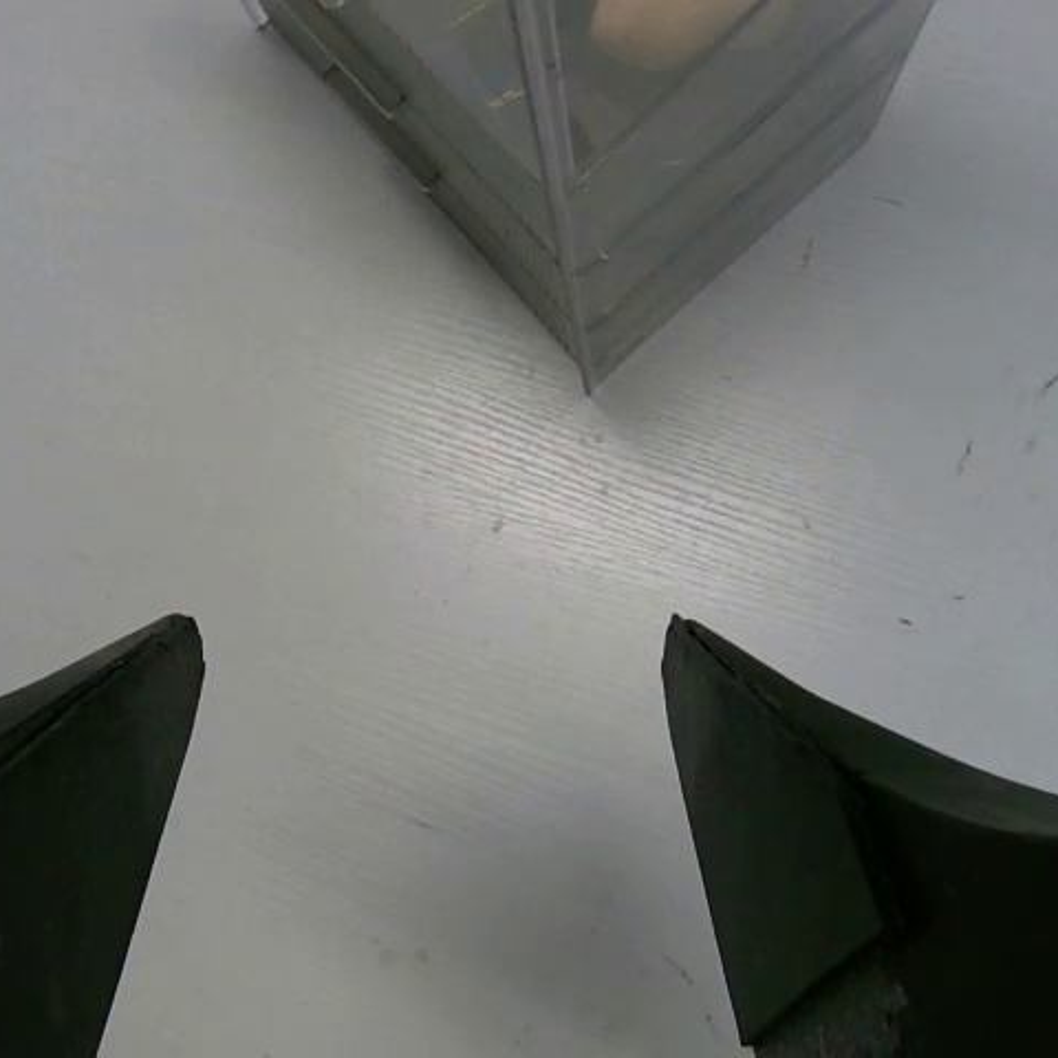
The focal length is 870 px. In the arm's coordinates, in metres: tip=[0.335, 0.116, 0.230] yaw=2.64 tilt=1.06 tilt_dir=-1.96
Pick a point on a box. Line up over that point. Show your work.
Box: pixel (611, 144)
Going straight down, the gripper lands at: (555, 665)
Offset right in the picture: about 0.031 m
Offset up in the picture: about 0.120 m
Picture right, in the arm's axes = (cos(yaw), sin(yaw)) = (cos(2.64), sin(2.64)) = (-0.877, 0.481)
Picture up, in the arm's axes = (-sin(yaw), cos(yaw)) = (-0.481, -0.877)
Move = offset right * picture right + offset up * picture up = 0.031 * (-0.877, 0.481) + 0.120 * (-0.481, -0.877) = (-0.085, -0.090) m
New position = tip + move = (0.335, 0.116) + (-0.085, -0.090) = (0.250, 0.026) m
Length of the move = sqrt((-0.085)^2 + (-0.090)^2) = 0.124 m
Lined up to begin with (within 0.02 m)? 0.124 >= 0.02, so no
